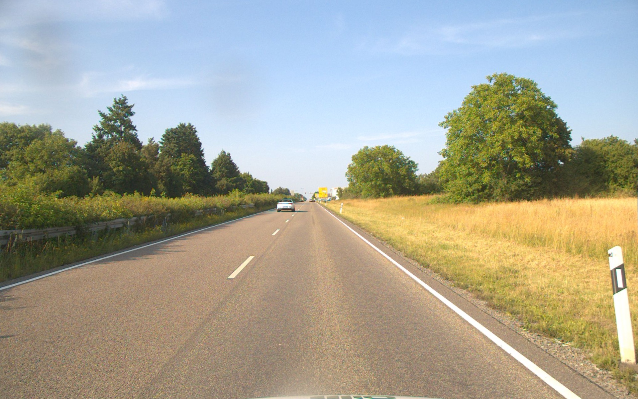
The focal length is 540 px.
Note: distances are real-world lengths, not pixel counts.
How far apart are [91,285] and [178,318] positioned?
3464mm

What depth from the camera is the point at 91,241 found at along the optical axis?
569 inches

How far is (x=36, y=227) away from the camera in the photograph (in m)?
12.3

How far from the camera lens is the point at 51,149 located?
67.1m

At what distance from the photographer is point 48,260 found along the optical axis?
39.3 ft

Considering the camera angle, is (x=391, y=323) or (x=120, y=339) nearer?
(x=120, y=339)

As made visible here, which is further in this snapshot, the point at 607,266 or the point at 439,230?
the point at 439,230

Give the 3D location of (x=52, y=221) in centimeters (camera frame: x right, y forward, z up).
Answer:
(-647, 1279, -57)

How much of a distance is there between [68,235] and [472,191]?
41.1 m

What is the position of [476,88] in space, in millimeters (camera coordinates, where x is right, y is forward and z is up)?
(13883, 48852, 9348)

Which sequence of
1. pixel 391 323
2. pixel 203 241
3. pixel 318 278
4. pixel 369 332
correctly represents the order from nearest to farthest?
pixel 369 332 → pixel 391 323 → pixel 318 278 → pixel 203 241

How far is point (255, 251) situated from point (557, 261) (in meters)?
8.07

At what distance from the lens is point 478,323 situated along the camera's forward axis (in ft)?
21.9

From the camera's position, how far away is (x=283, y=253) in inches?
583

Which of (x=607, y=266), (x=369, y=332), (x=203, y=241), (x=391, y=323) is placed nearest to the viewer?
(x=369, y=332)

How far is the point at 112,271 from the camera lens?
11.2 meters

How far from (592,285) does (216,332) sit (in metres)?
7.51

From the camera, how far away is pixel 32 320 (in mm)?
6708

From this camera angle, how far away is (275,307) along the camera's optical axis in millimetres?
7593

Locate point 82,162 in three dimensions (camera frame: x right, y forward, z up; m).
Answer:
(-32.20, 71.41, 4.33)

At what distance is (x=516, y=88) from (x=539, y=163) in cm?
858

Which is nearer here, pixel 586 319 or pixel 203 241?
pixel 586 319

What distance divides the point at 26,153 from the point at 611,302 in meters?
70.5
